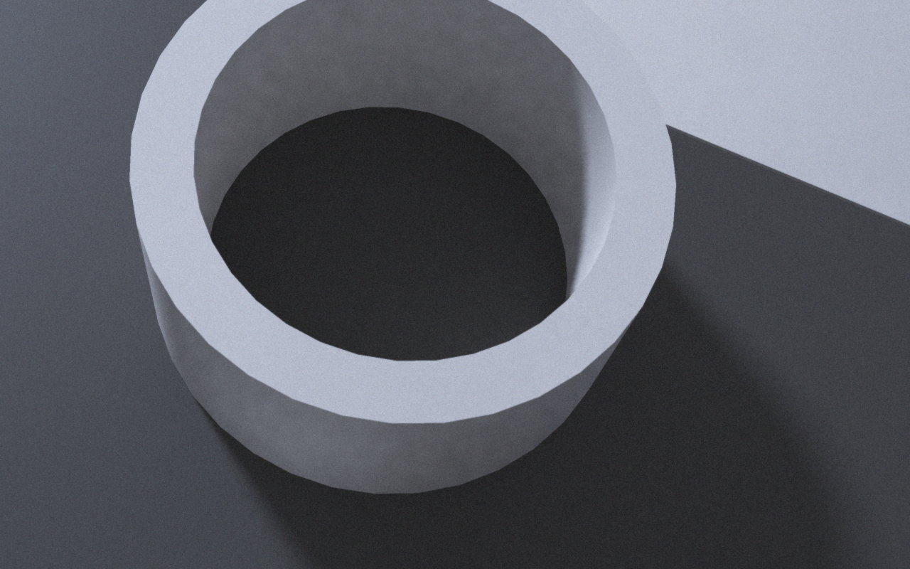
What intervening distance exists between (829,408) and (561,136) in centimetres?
8.0

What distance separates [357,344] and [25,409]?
6.6 cm

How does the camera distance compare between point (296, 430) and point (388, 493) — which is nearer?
point (296, 430)

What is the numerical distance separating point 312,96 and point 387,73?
0.016 meters

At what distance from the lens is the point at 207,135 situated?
0.265 m

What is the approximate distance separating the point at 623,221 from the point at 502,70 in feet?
0.165

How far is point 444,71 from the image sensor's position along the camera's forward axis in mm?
296

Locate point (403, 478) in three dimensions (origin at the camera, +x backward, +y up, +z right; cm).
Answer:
(-26.9, -3.7, -1.0)

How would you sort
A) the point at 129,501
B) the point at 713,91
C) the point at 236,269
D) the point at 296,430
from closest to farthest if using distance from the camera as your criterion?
the point at 296,430
the point at 129,501
the point at 236,269
the point at 713,91

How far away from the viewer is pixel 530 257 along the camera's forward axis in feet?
0.994

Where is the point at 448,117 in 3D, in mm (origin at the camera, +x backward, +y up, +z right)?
(-313, 37, -1)

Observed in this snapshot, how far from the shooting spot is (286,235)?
29.8 cm

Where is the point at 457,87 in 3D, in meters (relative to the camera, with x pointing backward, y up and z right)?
(-0.301, 0.042, 0.001)

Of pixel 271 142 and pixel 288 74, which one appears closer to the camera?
pixel 288 74

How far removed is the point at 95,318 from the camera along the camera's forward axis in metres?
0.287

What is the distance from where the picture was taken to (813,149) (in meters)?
1.120

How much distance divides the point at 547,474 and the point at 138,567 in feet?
0.268

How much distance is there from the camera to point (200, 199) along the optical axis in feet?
0.890

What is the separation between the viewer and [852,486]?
29.2 centimetres

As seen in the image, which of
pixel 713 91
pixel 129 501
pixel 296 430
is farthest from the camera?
pixel 713 91

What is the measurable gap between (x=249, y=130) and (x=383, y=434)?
8.1 centimetres

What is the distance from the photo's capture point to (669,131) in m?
0.319
